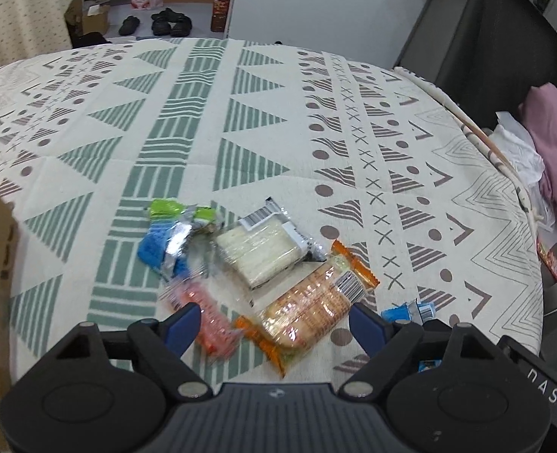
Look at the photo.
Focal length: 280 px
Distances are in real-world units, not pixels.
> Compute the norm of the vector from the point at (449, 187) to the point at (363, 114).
14.7 centimeters.
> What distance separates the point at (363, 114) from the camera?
34.9 centimeters.
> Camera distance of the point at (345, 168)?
28.3 centimeters.
